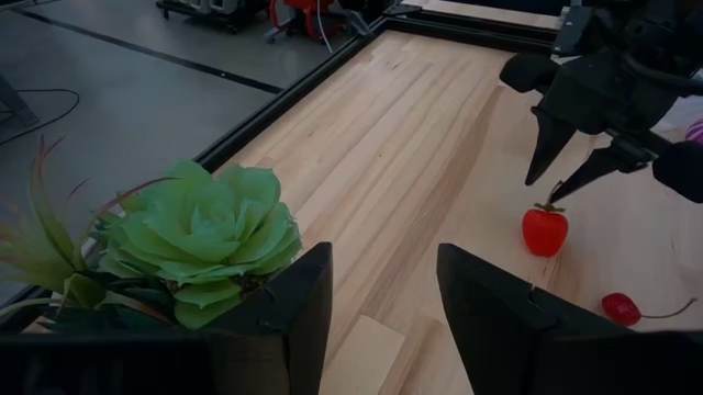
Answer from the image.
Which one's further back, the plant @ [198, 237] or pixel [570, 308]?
The plant @ [198, 237]
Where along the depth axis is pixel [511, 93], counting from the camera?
52.5 centimetres
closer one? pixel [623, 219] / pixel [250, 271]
Pixel [250, 271]
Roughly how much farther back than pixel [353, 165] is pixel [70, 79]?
213.7 centimetres
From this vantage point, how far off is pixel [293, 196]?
40.5 centimetres
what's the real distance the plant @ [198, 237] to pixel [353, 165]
28.3 centimetres
